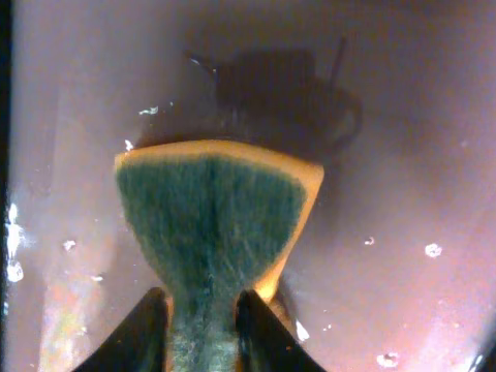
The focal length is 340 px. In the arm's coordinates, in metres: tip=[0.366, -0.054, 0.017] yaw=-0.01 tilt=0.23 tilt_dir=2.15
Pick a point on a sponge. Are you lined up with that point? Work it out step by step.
Sponge: pixel (218, 195)
Where the gripper would land: (198, 305)
Error right in the picture ~ 0.005 m
Error up in the picture ~ 0.032 m
Picture right, in the arm's axes = (cos(yaw), sin(yaw)) = (cos(-0.01), sin(-0.01)) = (1.000, -0.010)
Picture up, in the arm's axes = (-sin(yaw), cos(yaw)) = (0.010, 1.000)
Move = error right * picture right + error up * picture up = 0.005 * (1.000, -0.010) + 0.032 * (0.010, 1.000) = (0.005, 0.032) m
Goal = tip + move = (0.366, -0.054) + (0.005, 0.032) = (0.371, -0.022) m
Distance to move = sqrt(0.005**2 + 0.032**2) = 0.032 m
Lined up (within 0.02 m)? 0.032 >= 0.02, so no
